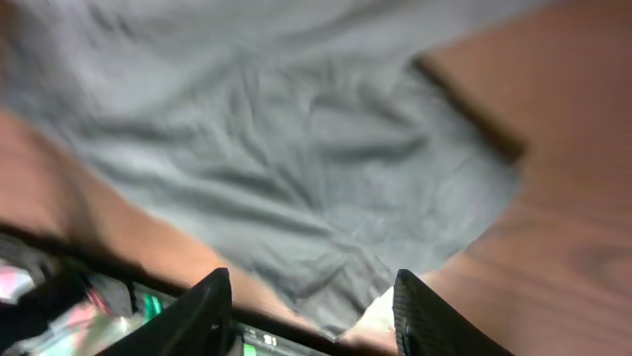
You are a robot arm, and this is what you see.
Find the distance between the surface at (299, 179) and the surface at (544, 126). Reply in plain English.
Answer: ~206 mm
Given the surface at (544, 126) and the surface at (412, 324), return the one farther from the camera. Reply in plain English.
Answer: Farther: the surface at (544, 126)
Quick one: depth of the surface at (164, 126)? Reply in plain English.
Answer: The depth is 344 mm.
Estimate the camera's range to the surface at (349, 85). Reply in plain English.
Answer: Somewhere near 269 mm.
Find the distance between the surface at (56, 14) and the camera. Reply in plain English.
Answer: I'd estimate 334 mm.
